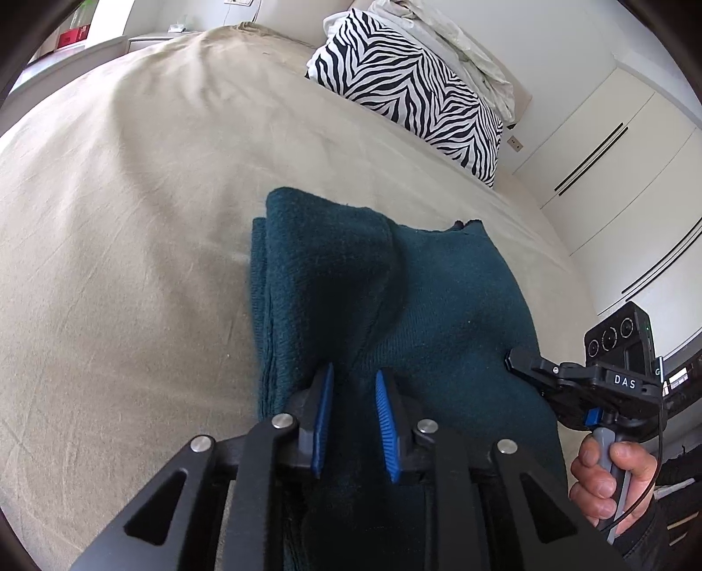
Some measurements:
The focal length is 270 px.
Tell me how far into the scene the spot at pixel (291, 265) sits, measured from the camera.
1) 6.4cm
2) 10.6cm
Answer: 2
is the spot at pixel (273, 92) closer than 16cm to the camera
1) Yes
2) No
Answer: 2
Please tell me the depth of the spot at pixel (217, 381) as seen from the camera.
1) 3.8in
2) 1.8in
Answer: 1
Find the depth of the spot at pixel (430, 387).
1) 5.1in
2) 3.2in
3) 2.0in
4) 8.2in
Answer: 1
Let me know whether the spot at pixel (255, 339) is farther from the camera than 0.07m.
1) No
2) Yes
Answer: 2
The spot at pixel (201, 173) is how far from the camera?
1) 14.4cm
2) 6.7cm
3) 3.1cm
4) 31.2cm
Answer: 1
